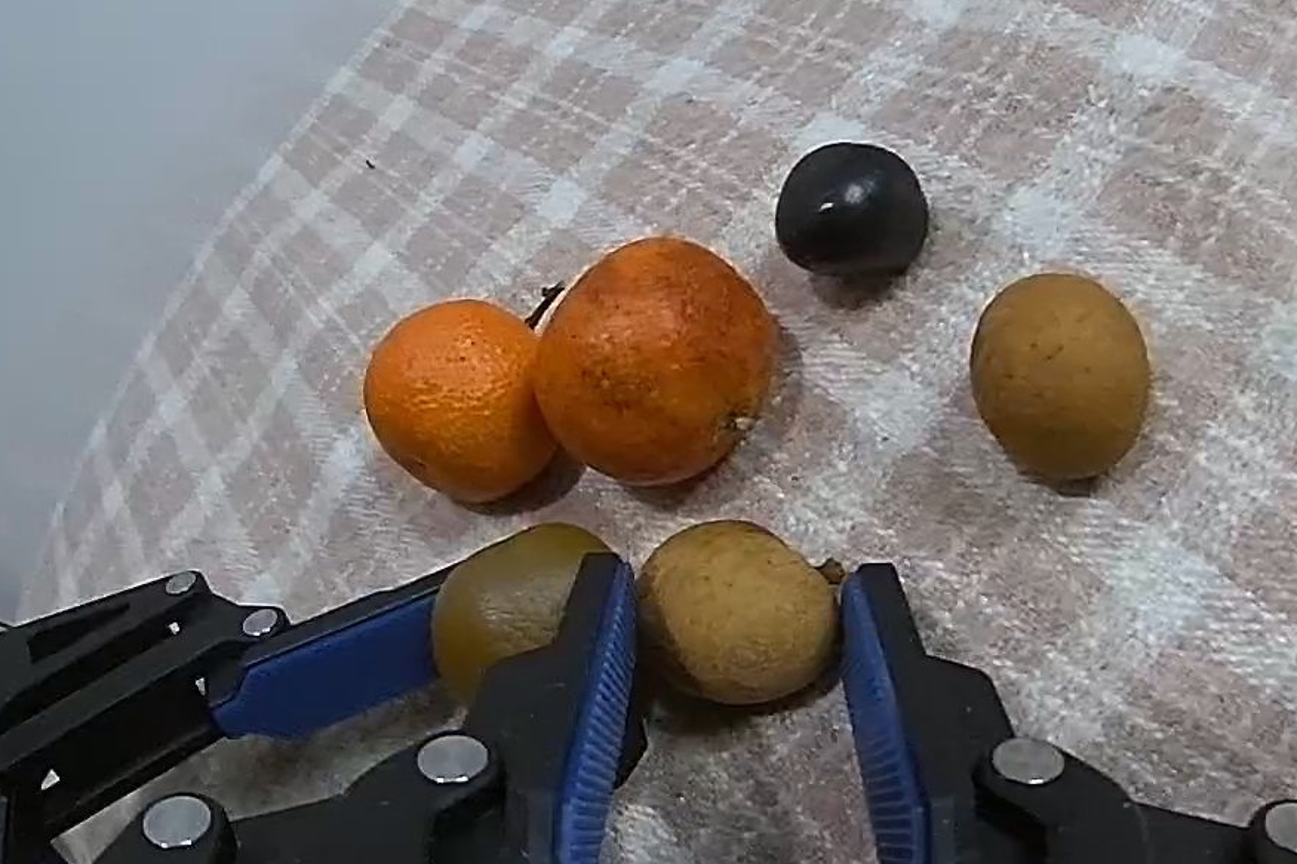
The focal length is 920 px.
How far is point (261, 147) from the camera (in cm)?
29.4
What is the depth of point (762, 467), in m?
0.15
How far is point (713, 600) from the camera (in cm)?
11.7
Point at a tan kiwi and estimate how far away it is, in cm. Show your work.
Position in the image: (1062, 353)
Opposite edges: (1060, 273), (1060, 480)
Apparent size = 480 - 273 = 207 px
Physical size ≈ 2.7 cm
Distance from the camera = focal length · physical size / apparent size = 920 · 2.7 / 207 = 12.0 cm
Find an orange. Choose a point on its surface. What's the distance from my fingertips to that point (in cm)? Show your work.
Where the fingertips would meet: pixel (734, 608), depth ≈ 12.9 cm
Orange: pixel (452, 406), depth ≈ 14.7 cm
Forward = object depth - fingertip depth = 14.7 - 12.9 = 1.8 cm
Right of the fingertips ≈ -4.7 cm
Down from the fingertips ≈ -2.8 cm
Distance = √(forward² + right² + down²) = √(1.8² + (-4.7)² + (-2.8)²) = 5.8 cm
